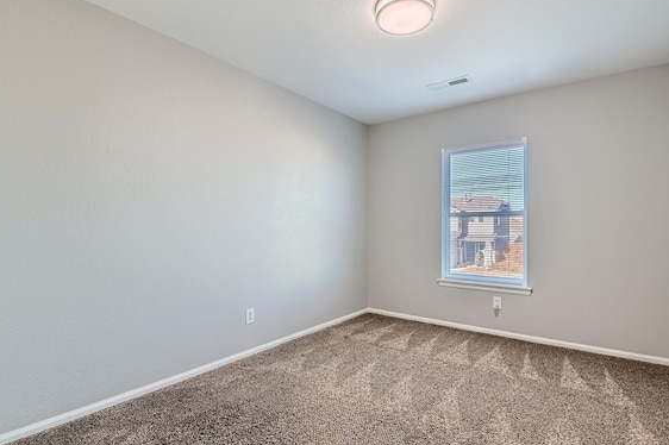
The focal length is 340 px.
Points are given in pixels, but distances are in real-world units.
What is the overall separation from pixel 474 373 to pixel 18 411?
281cm

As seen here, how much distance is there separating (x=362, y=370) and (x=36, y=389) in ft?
6.47

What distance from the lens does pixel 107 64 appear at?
2.21m

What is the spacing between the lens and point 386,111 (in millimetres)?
3870

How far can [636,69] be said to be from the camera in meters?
2.67

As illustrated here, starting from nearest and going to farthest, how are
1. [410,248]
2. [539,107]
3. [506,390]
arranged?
[506,390], [539,107], [410,248]

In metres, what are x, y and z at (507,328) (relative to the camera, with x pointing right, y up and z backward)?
(1.73, -1.06, -3.29)

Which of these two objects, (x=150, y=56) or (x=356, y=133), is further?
(x=356, y=133)

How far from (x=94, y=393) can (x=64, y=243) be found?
0.92 metres

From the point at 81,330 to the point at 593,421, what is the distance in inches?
118

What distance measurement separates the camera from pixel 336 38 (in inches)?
94.8

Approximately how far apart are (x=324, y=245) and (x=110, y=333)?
81.6 inches

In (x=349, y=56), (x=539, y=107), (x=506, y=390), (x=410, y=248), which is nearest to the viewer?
(x=506, y=390)

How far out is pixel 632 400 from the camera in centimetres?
203

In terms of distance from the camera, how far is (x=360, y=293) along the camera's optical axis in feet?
14.0

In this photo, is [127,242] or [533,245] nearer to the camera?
[127,242]

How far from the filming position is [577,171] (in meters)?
2.94

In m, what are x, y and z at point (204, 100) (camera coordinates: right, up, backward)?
(-0.99, 0.94, -2.69)

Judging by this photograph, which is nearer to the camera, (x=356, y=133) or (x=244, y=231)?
(x=244, y=231)

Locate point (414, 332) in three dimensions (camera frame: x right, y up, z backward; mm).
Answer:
(848, -1154, -3507)

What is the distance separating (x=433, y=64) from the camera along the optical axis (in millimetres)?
2724

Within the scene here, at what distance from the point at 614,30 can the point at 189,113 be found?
118 inches

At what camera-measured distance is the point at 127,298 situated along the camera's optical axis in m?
2.28
